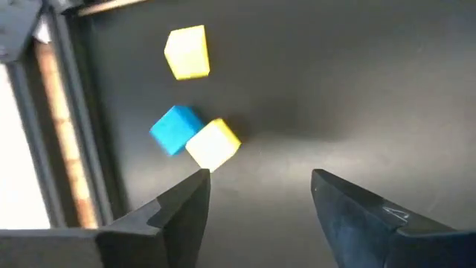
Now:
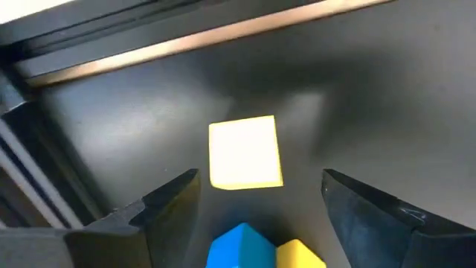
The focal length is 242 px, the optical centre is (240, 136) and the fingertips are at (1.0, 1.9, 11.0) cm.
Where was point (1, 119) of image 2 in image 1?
[61, 14]
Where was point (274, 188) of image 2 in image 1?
[202, 78]
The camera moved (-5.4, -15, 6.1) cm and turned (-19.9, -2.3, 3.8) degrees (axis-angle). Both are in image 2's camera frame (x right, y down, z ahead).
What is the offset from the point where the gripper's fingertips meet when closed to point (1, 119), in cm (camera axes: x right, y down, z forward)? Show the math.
Same point in image 1: (61, 14)
Lens distortion: small
Corrected for the turn = (61, 14) rotated by (19.9, 2.3, -3.8) degrees = (16, -96)
Shift in y = -96 - 119 = -215 px
Pixels from centre = -96 - 136 = -232 px
Depth = (focal length × move down - pixels from centre × move ahead) / shift = (242 × (-15) - (-232) × 6.1) / (-215) = (-3630 - (-1415.2)) / (-215) = -2214.8 / (-215) = 10.3 cm
Right of the camera = (x - centre x) × depth / focal length = (1 - 240) × 10.3 / 242 = -10.2 cm
Down from the camera = (y - centre y) × depth / focal length = (119 - 136) × 10.3 / 242 = -0.7 cm
Offset = (right, down, depth) - fingertips = (-10.2, -0.7, 10.3) - (1.0, 1.9, 11.0) = (-11.2, -2.6, -0.7) cm
Between the fingers? no
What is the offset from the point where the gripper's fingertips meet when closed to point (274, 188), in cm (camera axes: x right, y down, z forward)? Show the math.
Same point in image 1: (202, 78)
Lens distortion: small
Corrected for the turn = (202, 78) rotated by (19.9, 2.3, -3.8) degrees = (199, -20)
Shift in y = -20 - 188 = -208 px
Pixels from centre = -20 - 136 = -156 px
Depth = (focal length × move down - pixels from centre × move ahead) / shift = (242 × (-15) - (-156) × 6.1) / (-208) = (-3630 - (-951.6)) / (-208) = -2678.4 / (-208) = 12.9 cm
Right of the camera = (x - centre x) × depth / focal length = (274 - 240) × 12.9 / 242 = 1.8 cm
Down from the camera = (y - centre y) × depth / focal length = (188 - 136) × 12.9 / 242 = 2.8 cm
Offset = (right, down, depth) - fingertips = (1.8, 2.8, 12.9) - (1.0, 1.9, 11.0) = (0.8, 0.9, 1.9) cm
Between the fingers? no
